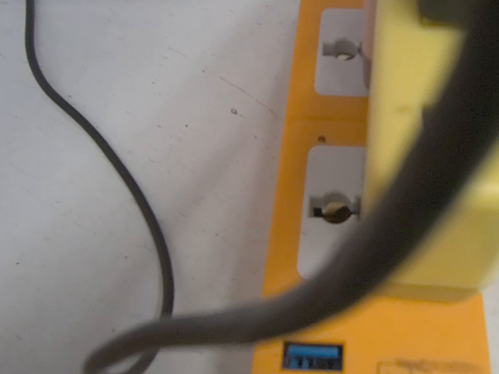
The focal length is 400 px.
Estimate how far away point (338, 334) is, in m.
0.09
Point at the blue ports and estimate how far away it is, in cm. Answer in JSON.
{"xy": [311, 356], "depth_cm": 9.2}
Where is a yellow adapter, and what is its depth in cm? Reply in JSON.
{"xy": [492, 210], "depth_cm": 6.5}
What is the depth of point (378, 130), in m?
0.07
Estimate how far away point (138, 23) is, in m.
0.18
